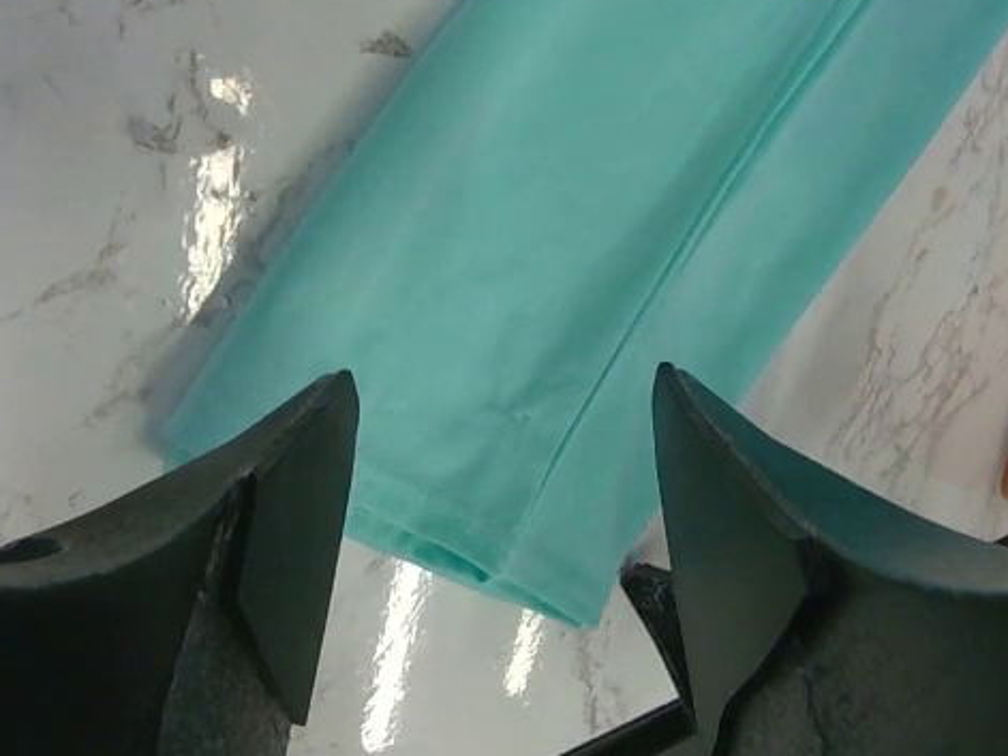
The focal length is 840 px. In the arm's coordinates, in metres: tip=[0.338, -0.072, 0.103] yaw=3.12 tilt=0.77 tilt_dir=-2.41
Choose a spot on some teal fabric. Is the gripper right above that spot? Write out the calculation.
Teal fabric: at (675, 99)
Spot straight below the gripper: (299, 243)
Error right in the image ≈ 0.134 m
Error up in the image ≈ 0.024 m
Image right, in the arm's axes = (cos(yaw), sin(yaw)) = (cos(3.12), sin(3.12)) = (-1.000, 0.022)
Image up, in the arm's axes = (-sin(yaw), cos(yaw)) = (-0.022, -1.000)
Move = error right × image right + error up × image up = 0.134 × (-1.000, 0.022) + 0.024 × (-0.022, -1.000) = (-0.135, -0.021) m
New position = tip + move = (0.338, -0.072) + (-0.135, -0.021) = (0.203, -0.093) m
Length of the move = √((-0.135)² + (-0.021)²) = 0.137 m
Lined up (within 0.02 m)? 0.137 ≥ 0.02, so no
